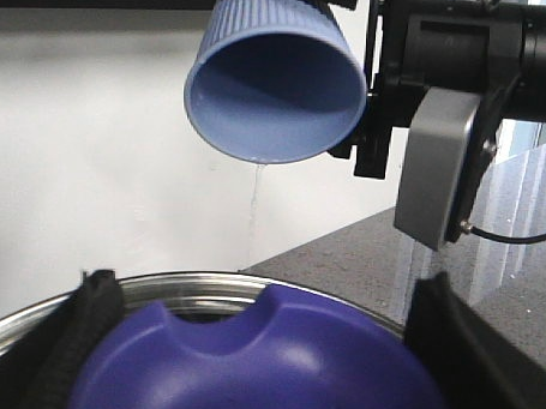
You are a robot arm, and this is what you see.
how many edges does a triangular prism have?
A triangular prism has nine edges.
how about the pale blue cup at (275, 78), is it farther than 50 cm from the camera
nope
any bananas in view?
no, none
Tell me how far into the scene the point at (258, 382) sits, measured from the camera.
approximately 9.9 cm
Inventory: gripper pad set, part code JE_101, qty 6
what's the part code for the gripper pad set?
The part code is JE_101.
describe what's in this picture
A black robot gripper holds a tilted light-blue cup up high, with a blurry purple object and a shiny metallic rim in the foreground.
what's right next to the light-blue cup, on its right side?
a black and grey robot gripper
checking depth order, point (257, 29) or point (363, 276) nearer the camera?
point (257, 29)
